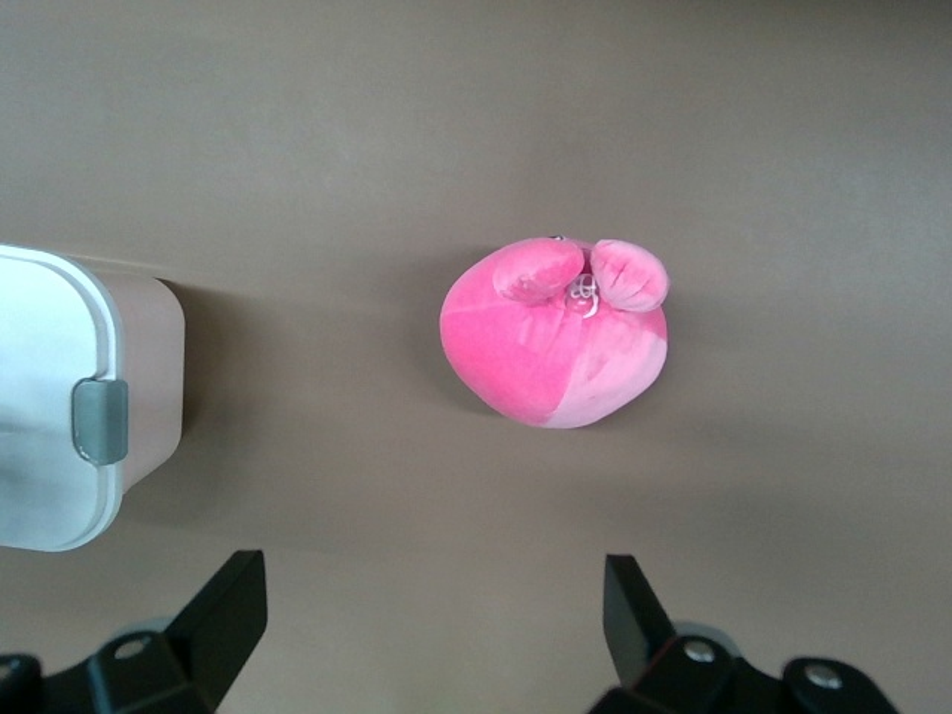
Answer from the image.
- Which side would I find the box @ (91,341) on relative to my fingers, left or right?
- left
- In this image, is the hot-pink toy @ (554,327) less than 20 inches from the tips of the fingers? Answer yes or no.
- yes
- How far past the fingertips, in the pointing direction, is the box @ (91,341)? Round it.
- about 0.26 meters
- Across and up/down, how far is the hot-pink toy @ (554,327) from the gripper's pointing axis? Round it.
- 0.06 meters to the right, 0.05 meters up
